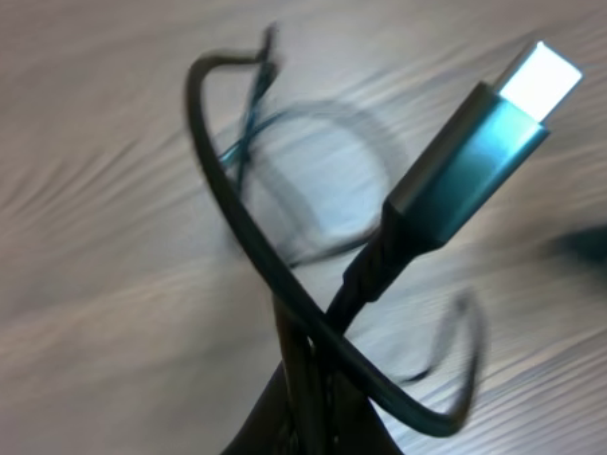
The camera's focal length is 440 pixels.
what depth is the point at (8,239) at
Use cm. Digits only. 38.6
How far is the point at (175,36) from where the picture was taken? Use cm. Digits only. 39.0
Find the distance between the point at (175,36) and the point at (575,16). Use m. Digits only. 0.370
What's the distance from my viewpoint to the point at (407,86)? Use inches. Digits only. 15.4
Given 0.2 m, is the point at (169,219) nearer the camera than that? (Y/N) N
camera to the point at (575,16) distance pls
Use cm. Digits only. 39.4
